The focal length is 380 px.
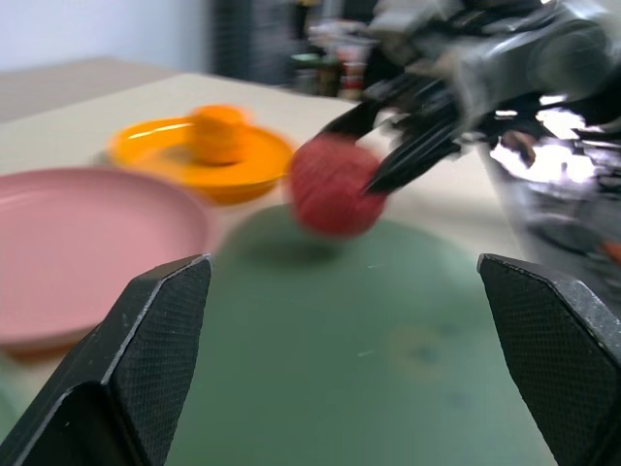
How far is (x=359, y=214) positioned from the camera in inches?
10.83

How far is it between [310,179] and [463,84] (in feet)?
0.38

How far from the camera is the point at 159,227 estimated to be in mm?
297

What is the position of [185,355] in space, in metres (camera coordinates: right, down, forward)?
(-0.027, 0.026, 0.082)

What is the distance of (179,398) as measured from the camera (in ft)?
0.26

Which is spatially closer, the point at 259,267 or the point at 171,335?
the point at 171,335

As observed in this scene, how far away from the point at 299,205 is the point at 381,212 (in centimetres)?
6.2

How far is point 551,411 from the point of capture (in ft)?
0.24

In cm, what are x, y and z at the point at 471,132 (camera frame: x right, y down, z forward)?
(11.8, -7.6, 28.1)

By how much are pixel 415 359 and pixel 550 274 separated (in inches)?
6.32

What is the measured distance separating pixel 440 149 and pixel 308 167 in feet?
0.30

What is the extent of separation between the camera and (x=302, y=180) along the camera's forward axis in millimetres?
285

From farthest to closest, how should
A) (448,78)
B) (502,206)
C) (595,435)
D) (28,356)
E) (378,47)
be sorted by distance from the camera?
(502,206) → (378,47) → (448,78) → (28,356) → (595,435)

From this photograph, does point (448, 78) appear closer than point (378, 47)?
Yes

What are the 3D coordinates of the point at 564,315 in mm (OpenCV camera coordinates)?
(46, 14, 68)

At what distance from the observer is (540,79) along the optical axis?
10.52 inches

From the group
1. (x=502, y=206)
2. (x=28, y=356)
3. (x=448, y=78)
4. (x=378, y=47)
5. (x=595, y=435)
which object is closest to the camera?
(x=595, y=435)

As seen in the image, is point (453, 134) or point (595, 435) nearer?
point (595, 435)

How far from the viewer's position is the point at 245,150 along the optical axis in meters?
0.44

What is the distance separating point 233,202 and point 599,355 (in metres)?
0.32

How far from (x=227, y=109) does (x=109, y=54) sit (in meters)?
0.60

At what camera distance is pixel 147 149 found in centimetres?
42.4

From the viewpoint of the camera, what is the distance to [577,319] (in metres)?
0.07
